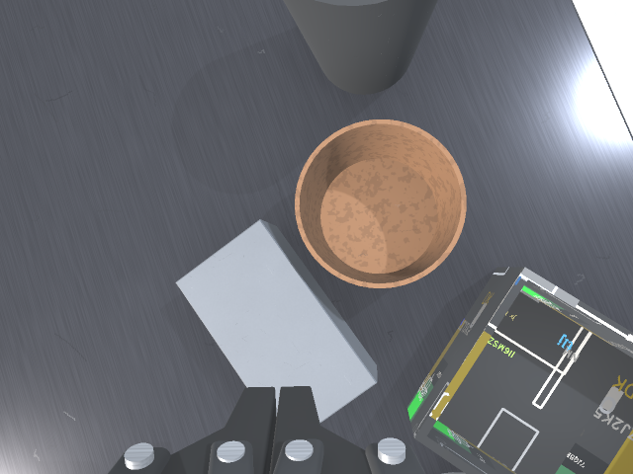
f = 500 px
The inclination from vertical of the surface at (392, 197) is 90°.
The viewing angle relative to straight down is 8°.
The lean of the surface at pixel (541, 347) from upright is 90°.
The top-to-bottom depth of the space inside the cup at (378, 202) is 47 millimetres.
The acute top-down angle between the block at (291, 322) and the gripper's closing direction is 55°.
